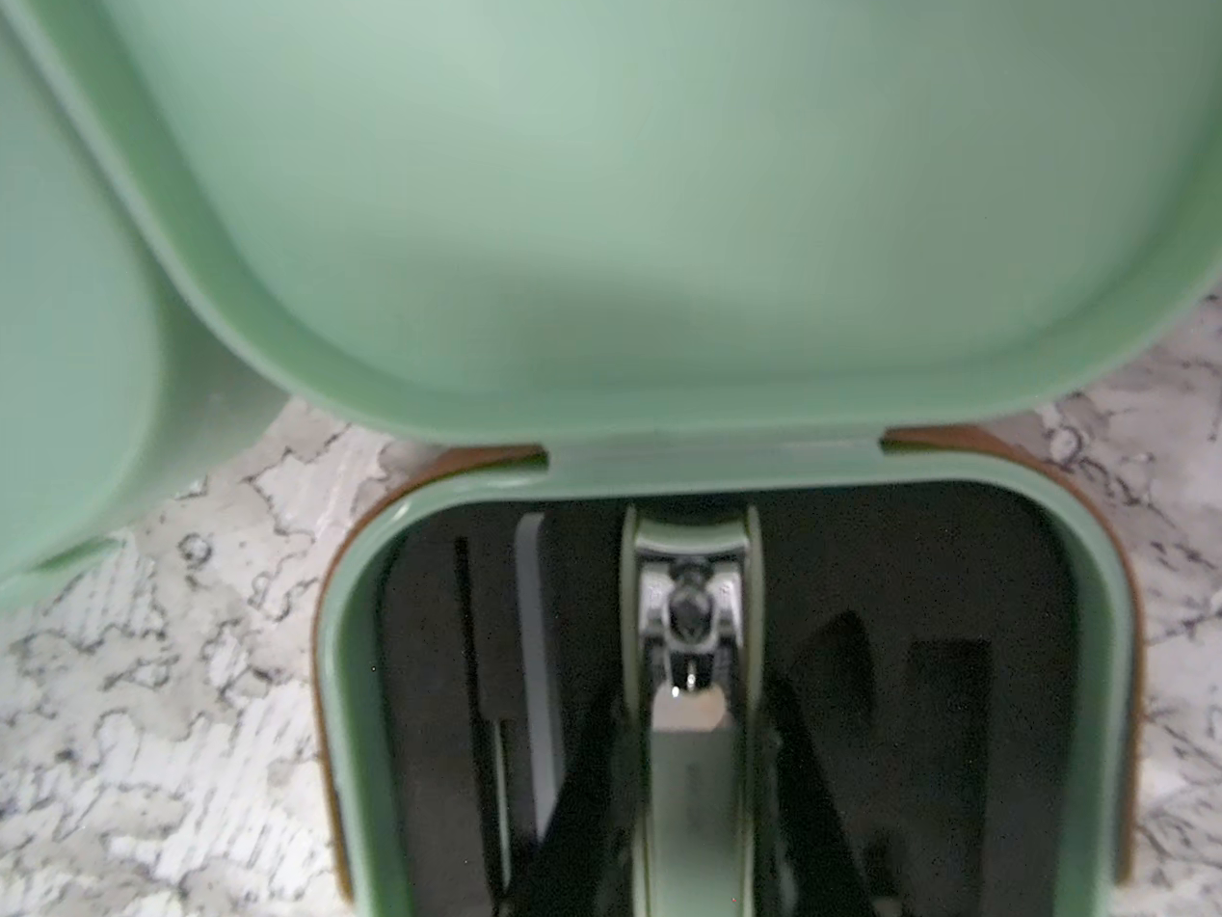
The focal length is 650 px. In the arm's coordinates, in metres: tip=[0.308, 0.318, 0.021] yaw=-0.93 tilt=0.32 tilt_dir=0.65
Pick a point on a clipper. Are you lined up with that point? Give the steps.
Clipper: at (698, 791)
Where the gripper would land: (697, 733)
Offset right in the image ≈ 0.000 m
Offset up in the image ≈ -0.001 m
Image right, in the arm's axes = (cos(yaw), sin(yaw)) = (cos(-0.93), sin(-0.93)) = (0.598, -0.802)
Image up, in the arm's axes = (-sin(yaw), cos(yaw)) = (0.802, 0.598)
Move = offset right × image right + offset up × image up = 0.000 × (0.598, -0.802) + (-0.001) × (0.802, 0.598) = (-0.001, -0.001) m
New position = tip + move = (0.308, 0.318) + (-0.001, -0.001) = (0.307, 0.317) m
Length of the move = √((-0.001)² + (-0.001)²) = 0.001 m
Lined up (within 0.02 m)? 0.001 < 0.02, so yes
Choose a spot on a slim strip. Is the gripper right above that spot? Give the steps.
Slim strip: at (534, 651)
Where the gripper would land: (697, 733)
Offset right in the image ≈ -0.024 m
Offset up in the image ≈ 0.012 m
Image right, in the arm's axes = (cos(yaw), sin(yaw)) = (cos(-0.93), sin(-0.93)) = (0.598, -0.802)
Image up, in the arm's axes = (-sin(yaw), cos(yaw)) = (0.802, 0.598)
Move = offset right × image right + offset up × image up = -0.024 × (0.598, -0.802) + 0.012 × (0.802, 0.598) = (-0.005, 0.026) m
New position = tip + move = (0.308, 0.318) + (-0.005, 0.026) = (0.303, 0.344) m
Length of the move = √((-0.005)² + 0.026²) = 0.026 m
Lined up (within 0.02 m)? 0.026 ≥ 0.02, so no
